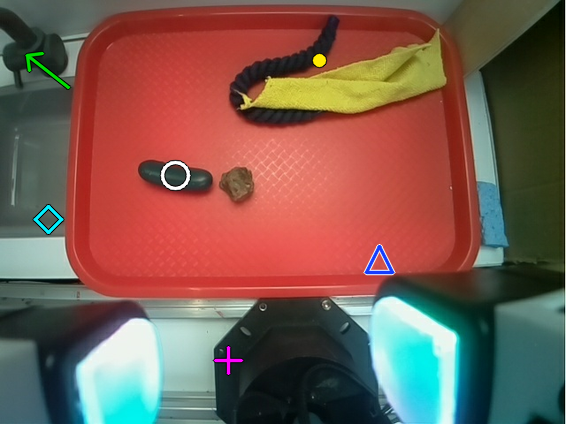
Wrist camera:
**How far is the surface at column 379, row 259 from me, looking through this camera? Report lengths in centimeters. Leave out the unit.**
29.1

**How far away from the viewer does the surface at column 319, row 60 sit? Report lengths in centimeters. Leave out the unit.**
30.4

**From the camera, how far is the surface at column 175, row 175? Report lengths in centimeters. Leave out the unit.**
27.4

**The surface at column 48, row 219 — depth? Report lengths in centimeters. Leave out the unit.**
31.5

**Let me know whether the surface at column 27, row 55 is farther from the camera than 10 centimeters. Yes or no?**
yes

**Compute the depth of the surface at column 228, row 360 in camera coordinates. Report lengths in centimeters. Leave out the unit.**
26.4

